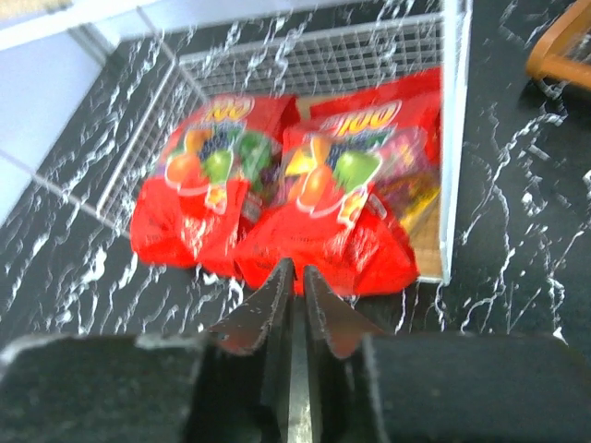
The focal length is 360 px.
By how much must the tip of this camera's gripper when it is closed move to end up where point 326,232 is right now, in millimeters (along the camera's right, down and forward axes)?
(19, -15, 77)

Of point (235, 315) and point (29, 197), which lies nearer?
point (235, 315)

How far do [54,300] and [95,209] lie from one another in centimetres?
12.1

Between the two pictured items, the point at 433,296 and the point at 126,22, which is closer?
the point at 433,296

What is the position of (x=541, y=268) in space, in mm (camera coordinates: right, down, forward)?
(173, 30, 255)

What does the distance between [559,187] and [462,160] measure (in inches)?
2.96

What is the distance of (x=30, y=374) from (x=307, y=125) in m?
0.29

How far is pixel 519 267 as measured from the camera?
260mm

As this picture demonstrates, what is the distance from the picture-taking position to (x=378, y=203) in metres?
0.23

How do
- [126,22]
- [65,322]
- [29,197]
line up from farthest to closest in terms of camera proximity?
[126,22]
[29,197]
[65,322]

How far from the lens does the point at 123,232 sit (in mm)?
415

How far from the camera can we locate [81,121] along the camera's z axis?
580mm

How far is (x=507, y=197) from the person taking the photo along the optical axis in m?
0.29

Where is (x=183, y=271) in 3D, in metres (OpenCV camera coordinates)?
(-0.118, 0.047, 0.368)

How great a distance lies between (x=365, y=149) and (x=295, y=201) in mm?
61

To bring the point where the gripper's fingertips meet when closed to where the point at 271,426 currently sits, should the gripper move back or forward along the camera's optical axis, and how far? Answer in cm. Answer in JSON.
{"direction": "back", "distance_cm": 6.8}

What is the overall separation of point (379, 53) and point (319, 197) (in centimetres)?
25.4

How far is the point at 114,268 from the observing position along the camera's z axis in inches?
15.92

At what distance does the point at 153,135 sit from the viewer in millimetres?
494

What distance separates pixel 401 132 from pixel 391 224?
6.1cm

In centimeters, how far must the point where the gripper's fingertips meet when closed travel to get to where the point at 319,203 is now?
10.0

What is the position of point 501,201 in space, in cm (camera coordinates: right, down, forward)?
(16.1, -1.9, 28.6)

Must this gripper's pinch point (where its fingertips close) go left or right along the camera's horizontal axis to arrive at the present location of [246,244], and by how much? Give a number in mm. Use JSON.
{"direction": "left", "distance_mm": 38}

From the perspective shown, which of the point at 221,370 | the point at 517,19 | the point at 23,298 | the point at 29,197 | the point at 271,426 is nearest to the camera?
the point at 221,370

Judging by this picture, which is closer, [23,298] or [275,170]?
[275,170]

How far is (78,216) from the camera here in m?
0.47

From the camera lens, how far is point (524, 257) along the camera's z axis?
26.2 cm
